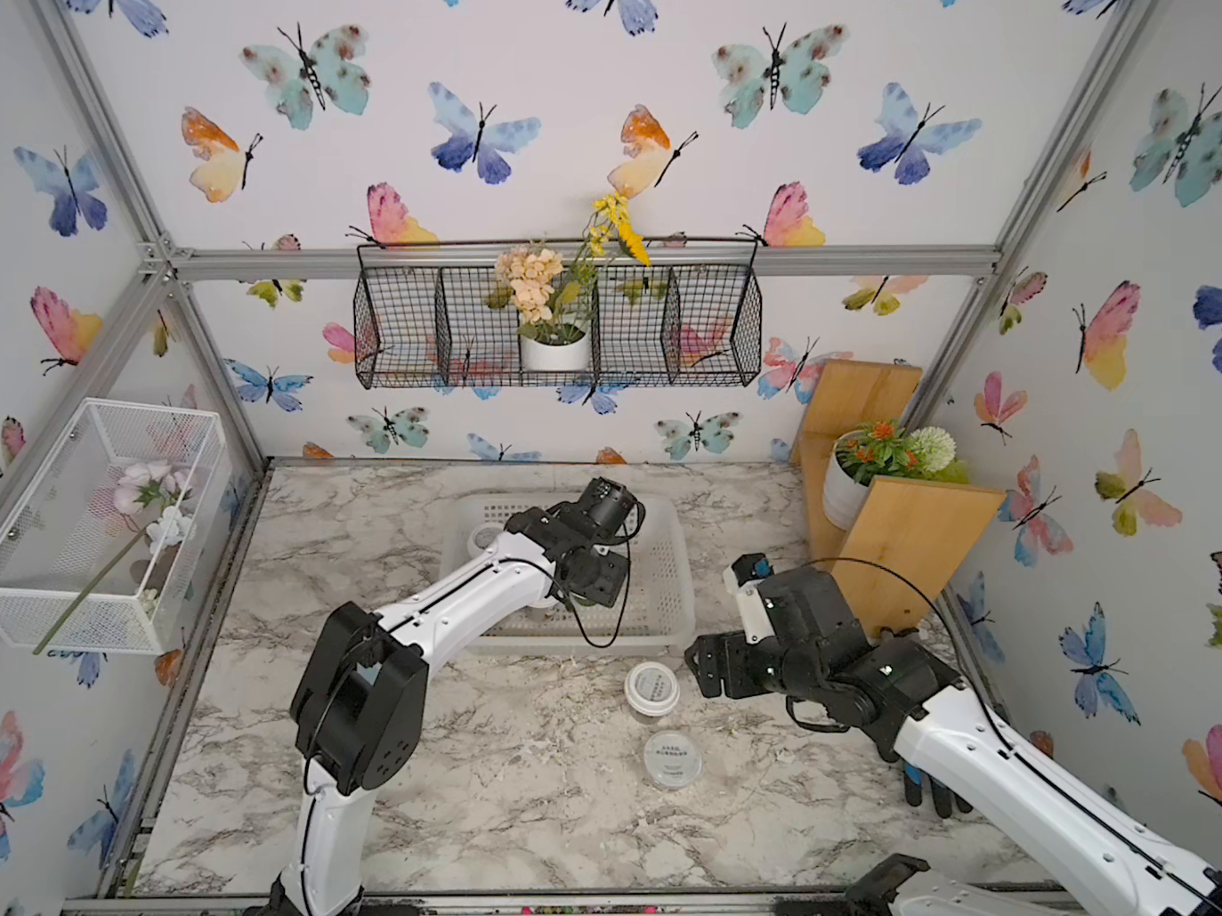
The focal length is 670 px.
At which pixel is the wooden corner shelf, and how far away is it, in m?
(911, 539), 0.851 m
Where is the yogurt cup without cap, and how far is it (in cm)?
(673, 759), 83.5 cm
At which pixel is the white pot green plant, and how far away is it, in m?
(876, 449), 0.915 m
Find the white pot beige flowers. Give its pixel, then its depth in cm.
(554, 335), 94.0 cm
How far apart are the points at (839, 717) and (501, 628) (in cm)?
54.4
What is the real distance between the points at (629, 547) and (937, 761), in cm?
36.8
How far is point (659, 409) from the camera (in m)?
1.173
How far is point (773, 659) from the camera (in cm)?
66.5
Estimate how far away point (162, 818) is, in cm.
84.6
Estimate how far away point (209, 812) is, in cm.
85.1
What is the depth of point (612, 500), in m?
0.720
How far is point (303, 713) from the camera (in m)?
0.539
